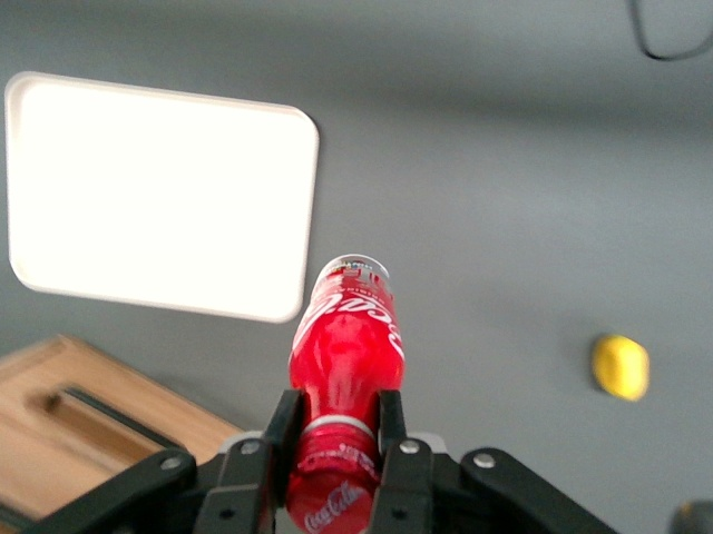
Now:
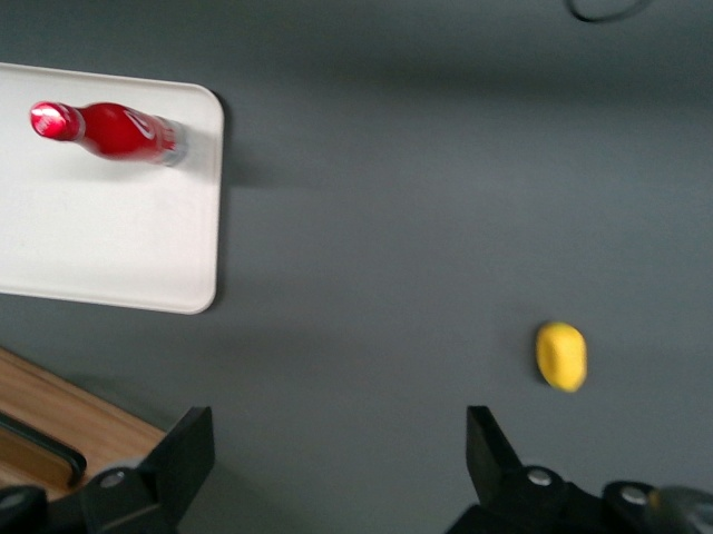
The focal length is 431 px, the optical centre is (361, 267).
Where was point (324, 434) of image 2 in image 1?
hidden
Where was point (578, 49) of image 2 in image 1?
[648, 85]
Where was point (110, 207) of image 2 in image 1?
[205, 219]
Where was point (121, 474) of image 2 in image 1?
on the gripper
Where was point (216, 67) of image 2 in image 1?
[313, 91]
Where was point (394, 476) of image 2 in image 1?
hidden
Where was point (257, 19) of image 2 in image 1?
[354, 48]
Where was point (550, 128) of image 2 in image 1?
[618, 157]
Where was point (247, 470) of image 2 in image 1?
hidden
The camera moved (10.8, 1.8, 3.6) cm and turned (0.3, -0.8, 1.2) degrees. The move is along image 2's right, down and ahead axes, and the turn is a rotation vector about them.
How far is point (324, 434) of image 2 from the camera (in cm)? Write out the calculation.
In image 1: hidden, so can't triangulate
Estimated depth ≈ 55.9 cm
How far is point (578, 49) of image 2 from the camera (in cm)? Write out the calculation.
In image 1: (648, 85)
Lens distortion: small
With the camera's turn undone = (648, 85) rotated by (-0.3, 0.8, -1.2) degrees = (652, 80)
Parallax in x = 652 − 578 = 74 px
Pixels from centre = 652 − 361 = 291 px
Depth = (focal length × move right − pixels from centre × move ahead) / parallax = (431 × 10.8 − 291 × 3.6) / 74 = (4654.8 − 1047.6) / 74 = 3607.2 / 74 = 48.7 cm
